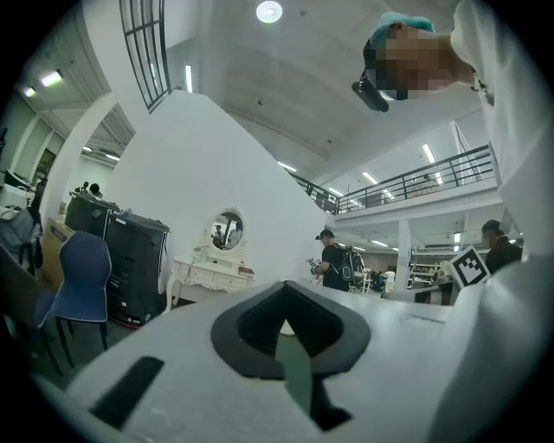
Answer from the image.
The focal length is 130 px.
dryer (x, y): Not in the image.
